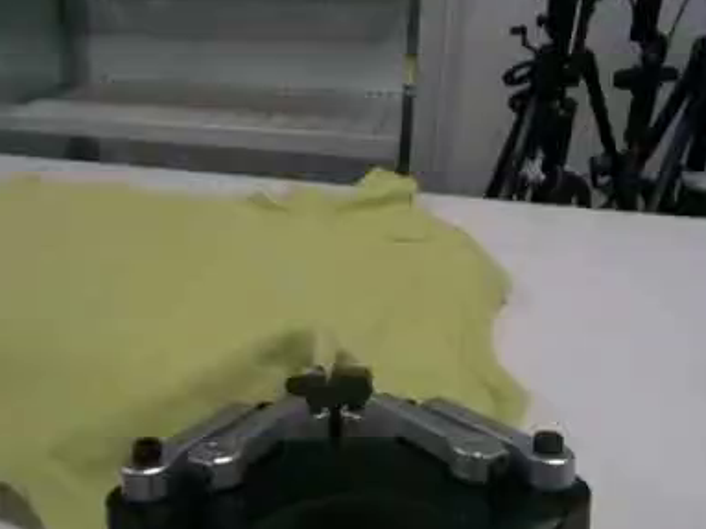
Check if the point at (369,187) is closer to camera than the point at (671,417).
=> No.
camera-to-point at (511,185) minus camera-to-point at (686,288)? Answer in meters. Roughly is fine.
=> 0.68 m.
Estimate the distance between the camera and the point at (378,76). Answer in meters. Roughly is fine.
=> I'd say 1.40 m.
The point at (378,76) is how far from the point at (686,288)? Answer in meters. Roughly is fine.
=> It's about 1.05 m.
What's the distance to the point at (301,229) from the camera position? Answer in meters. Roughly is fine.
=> The depth is 0.55 m.
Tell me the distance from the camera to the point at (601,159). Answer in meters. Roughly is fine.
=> 1.14 m, roughly.
